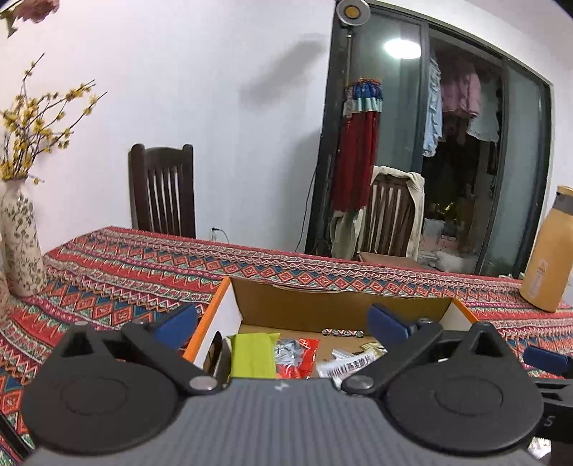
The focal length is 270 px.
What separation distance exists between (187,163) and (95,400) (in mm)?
1110

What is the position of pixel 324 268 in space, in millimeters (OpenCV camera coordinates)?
(87, 61, 560)

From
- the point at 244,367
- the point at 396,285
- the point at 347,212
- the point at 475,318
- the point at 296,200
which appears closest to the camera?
the point at 244,367

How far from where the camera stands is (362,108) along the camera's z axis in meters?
1.261

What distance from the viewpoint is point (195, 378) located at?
6.1 centimetres

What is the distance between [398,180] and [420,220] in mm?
285

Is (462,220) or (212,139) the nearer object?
(212,139)

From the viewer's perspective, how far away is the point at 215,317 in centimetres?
25.7

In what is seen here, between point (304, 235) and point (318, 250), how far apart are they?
0.170 meters

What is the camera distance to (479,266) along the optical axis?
1986mm

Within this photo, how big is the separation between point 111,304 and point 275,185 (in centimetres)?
158.1

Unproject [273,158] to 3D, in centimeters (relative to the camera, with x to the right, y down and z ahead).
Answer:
(-6.5, -54.6, 177.1)

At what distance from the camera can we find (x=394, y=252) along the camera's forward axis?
5.192ft

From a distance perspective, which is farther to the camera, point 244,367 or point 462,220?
point 462,220

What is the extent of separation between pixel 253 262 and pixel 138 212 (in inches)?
18.46

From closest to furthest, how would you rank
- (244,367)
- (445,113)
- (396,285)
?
(244,367) < (396,285) < (445,113)

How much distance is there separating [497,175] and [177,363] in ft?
8.637

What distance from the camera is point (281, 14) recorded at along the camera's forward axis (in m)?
1.429

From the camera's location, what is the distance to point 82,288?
348 mm

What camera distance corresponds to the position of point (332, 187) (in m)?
1.558

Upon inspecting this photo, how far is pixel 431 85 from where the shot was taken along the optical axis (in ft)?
6.313

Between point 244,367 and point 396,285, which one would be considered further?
point 396,285

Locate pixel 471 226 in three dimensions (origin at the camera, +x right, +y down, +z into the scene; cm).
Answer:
(264.8, -17.9, 307.8)
